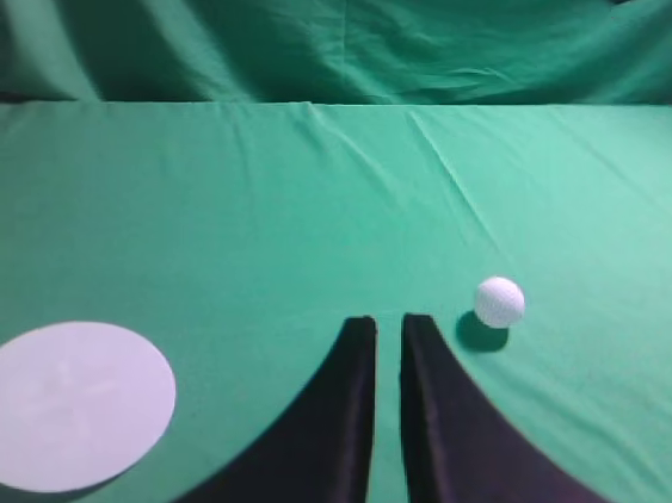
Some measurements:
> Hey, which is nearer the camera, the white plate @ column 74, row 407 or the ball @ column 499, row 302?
the white plate
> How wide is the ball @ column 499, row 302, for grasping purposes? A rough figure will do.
approximately 38 mm
